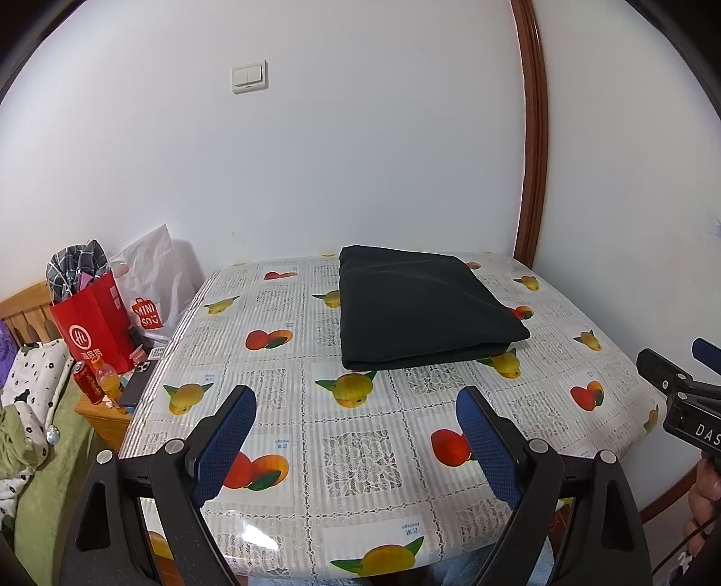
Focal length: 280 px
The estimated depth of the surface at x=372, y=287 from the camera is 0.52 metres.
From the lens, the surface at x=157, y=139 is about 0.50 metres away.
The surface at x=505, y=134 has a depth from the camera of 0.61 metres.
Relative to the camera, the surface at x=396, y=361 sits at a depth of 0.40 metres.
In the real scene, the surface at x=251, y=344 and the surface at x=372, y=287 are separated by 0.24 metres, point to point.
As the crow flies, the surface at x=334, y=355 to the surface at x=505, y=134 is 0.79 metres.
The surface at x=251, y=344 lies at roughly 0.45 metres from the camera.
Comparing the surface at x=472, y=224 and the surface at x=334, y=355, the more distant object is the surface at x=472, y=224.
